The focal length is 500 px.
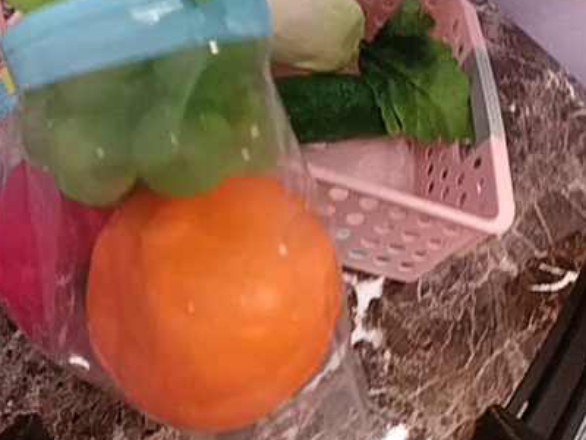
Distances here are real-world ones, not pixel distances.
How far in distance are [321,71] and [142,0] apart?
24.1 cm

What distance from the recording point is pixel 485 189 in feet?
0.804

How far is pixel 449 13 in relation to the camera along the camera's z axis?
33.6cm

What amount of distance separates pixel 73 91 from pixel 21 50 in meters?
0.012

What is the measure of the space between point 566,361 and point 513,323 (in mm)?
52

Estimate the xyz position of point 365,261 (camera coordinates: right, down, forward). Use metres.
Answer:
(0.040, 0.023, 0.274)

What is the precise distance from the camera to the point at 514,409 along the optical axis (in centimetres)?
27.3

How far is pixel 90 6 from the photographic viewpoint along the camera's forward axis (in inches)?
2.81

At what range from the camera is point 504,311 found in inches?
12.06

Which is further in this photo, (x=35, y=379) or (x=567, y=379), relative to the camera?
(x=567, y=379)

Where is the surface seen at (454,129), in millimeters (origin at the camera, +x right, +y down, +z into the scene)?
(99, -53, 293)

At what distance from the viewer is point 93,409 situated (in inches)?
8.17

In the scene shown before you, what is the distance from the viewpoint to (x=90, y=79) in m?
0.079

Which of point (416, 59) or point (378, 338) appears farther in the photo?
point (416, 59)

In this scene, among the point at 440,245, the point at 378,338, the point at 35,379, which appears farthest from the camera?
the point at 378,338

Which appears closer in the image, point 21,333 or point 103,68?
point 103,68

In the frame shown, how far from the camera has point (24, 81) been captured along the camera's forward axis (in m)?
0.078

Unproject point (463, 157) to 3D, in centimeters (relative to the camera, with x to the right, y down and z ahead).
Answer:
(10.2, -3.6, 28.7)

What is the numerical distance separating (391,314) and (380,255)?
0.040 m

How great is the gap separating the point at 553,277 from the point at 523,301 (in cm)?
4.1

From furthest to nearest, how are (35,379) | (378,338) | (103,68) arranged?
(378,338) → (35,379) → (103,68)

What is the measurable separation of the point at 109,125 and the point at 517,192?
351 millimetres

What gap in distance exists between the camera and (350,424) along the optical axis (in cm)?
24.2
